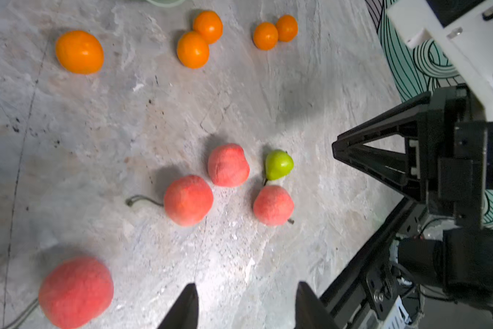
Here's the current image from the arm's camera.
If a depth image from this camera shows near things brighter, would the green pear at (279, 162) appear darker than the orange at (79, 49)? Yes
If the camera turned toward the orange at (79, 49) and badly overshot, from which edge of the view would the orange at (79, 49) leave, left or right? Right
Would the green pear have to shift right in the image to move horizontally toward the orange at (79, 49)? No
